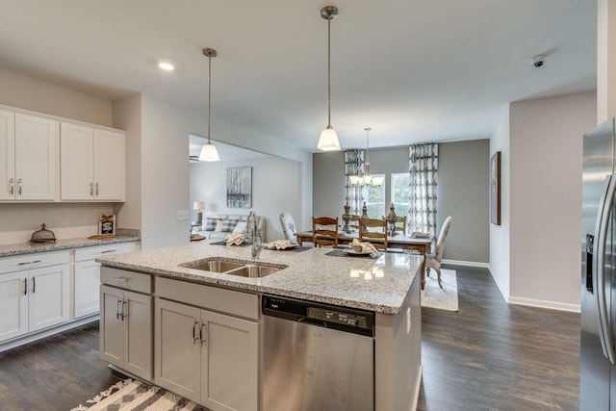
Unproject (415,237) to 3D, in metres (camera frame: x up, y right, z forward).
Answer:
(-0.52, 1.74, 4.71)

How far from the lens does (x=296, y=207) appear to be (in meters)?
7.22

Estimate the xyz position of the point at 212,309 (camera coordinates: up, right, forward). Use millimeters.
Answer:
(-627, -578, 1750)

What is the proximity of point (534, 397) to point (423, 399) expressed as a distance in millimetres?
783

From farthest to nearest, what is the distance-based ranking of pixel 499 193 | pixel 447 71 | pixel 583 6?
pixel 499 193 > pixel 447 71 > pixel 583 6

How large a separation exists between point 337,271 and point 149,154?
3.01 metres

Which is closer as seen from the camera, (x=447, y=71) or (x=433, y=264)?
(x=447, y=71)

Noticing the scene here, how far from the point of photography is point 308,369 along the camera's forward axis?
1435 millimetres

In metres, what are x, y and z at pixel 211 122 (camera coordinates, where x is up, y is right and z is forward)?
(1.26, -1.48, 4.43)

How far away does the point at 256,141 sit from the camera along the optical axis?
5.44 m

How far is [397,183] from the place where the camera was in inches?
268

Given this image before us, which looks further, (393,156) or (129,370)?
(393,156)

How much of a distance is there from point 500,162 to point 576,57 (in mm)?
2071

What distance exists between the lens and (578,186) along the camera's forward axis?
11.5 ft

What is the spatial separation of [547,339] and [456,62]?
112 inches

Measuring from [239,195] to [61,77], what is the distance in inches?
206

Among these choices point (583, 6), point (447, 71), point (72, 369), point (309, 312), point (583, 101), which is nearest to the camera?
point (309, 312)

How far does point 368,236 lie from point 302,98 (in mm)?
2202

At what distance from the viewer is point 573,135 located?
3.55m

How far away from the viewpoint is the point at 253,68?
114 inches

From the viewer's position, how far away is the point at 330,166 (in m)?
7.47

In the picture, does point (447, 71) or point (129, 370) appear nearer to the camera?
point (129, 370)

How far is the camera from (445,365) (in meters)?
2.43
